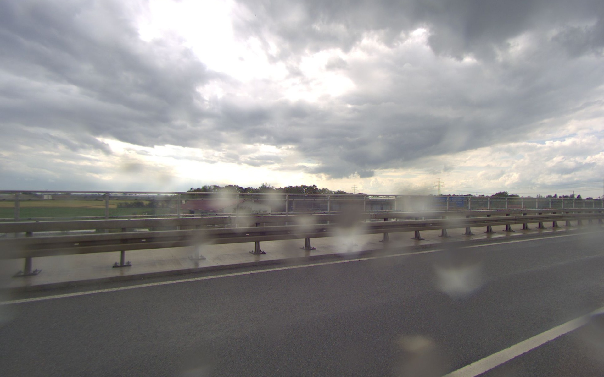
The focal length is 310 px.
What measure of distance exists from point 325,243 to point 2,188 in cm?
775

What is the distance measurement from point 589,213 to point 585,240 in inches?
316

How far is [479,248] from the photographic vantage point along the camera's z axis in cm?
826

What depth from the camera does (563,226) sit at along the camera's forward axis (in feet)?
43.3

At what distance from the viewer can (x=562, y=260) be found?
6.90 m

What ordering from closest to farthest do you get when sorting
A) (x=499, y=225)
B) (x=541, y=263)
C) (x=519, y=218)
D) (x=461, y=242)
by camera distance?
(x=541, y=263), (x=461, y=242), (x=519, y=218), (x=499, y=225)

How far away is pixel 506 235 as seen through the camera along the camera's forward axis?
10.7 meters

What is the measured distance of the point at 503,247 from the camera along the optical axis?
27.7 ft

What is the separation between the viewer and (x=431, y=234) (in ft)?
33.4

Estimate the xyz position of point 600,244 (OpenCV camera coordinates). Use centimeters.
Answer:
(874, 152, 916)

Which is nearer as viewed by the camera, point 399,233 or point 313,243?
point 313,243

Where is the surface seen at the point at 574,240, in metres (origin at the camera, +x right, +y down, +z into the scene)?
(8.74, 1.55, 10.01)

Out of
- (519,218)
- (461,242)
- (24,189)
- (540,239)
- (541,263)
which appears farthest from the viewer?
(519,218)

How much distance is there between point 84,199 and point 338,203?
50523 millimetres

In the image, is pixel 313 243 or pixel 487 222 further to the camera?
pixel 487 222

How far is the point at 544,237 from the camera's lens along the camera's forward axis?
34.3ft

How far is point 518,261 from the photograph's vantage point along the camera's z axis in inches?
269

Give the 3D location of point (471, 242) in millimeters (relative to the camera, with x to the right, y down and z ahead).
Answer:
(4907, 1465, 9091)

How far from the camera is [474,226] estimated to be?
41.5 ft

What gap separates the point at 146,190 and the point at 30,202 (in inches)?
99.1

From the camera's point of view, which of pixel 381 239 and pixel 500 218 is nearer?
pixel 381 239

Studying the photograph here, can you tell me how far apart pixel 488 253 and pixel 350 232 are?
339 centimetres

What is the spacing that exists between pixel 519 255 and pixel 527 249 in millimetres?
1239
